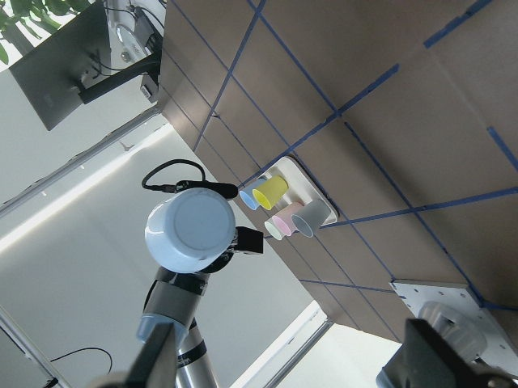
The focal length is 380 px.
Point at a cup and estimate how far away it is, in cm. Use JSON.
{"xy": [267, 193], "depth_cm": 104.9}
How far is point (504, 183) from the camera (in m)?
0.53
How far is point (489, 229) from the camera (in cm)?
61.0
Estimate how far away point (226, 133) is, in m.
1.19
